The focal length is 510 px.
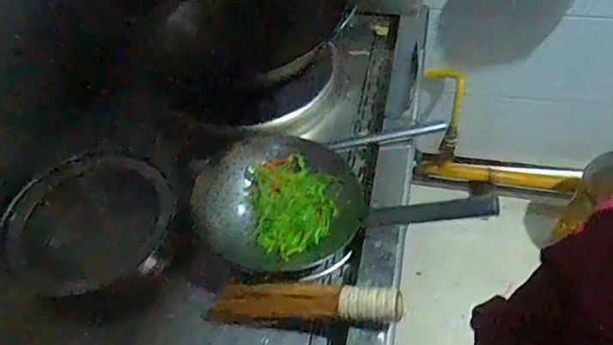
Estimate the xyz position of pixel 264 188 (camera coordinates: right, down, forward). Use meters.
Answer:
(-0.078, 0.029, 0.930)

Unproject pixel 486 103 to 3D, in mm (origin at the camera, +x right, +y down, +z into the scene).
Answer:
(541, -208, 1531)

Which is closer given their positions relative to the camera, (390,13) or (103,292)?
(103,292)

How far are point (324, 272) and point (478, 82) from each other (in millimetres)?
872

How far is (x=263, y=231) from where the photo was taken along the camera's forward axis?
2.891 ft

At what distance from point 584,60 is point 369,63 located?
0.571m

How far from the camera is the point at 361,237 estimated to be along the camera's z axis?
88.4 centimetres

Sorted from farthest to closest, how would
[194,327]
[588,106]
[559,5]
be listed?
1. [588,106]
2. [559,5]
3. [194,327]

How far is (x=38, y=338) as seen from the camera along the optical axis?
0.743 metres

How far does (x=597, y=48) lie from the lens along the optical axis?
1.318 m

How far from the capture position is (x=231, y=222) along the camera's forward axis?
0.882m

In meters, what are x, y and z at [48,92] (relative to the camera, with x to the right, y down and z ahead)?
(-0.448, -0.139, 0.884)

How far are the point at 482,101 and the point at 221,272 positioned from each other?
3.371 feet

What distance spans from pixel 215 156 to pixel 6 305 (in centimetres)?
40.4

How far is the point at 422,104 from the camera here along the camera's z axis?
5.276 feet

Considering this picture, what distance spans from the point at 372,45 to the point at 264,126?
1.402ft

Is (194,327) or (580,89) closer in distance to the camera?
(194,327)

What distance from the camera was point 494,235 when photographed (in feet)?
2.410

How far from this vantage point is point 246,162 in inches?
37.55

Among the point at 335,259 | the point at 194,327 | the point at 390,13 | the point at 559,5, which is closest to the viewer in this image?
the point at 194,327

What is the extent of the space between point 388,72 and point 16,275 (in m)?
0.943

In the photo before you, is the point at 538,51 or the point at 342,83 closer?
the point at 342,83

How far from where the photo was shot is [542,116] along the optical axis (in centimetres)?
152.2
